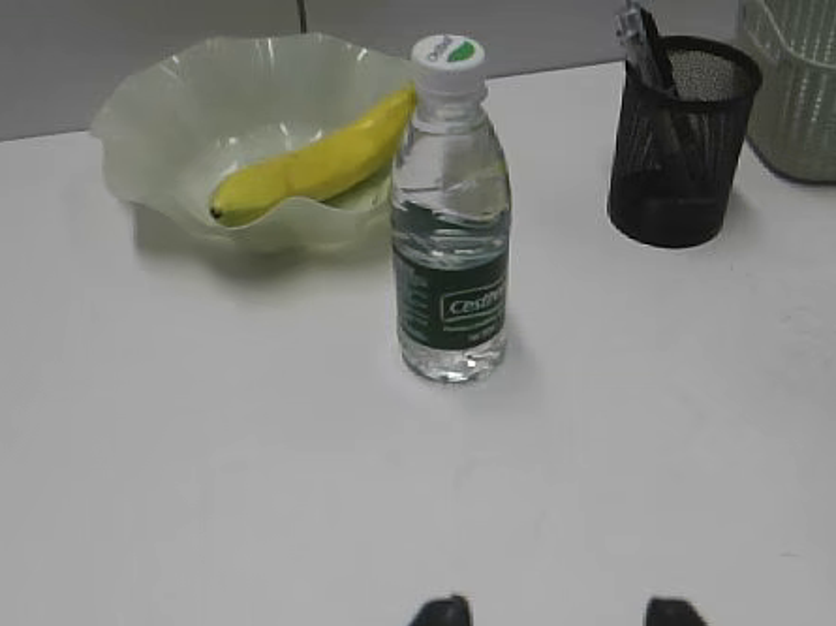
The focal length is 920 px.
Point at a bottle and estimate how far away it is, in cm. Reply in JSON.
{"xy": [449, 164], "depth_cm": 40.9}
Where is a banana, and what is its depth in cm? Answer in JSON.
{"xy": [320, 170], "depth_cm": 56.6}
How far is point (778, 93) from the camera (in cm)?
61.5
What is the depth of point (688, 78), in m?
0.579
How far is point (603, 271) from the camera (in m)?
0.572
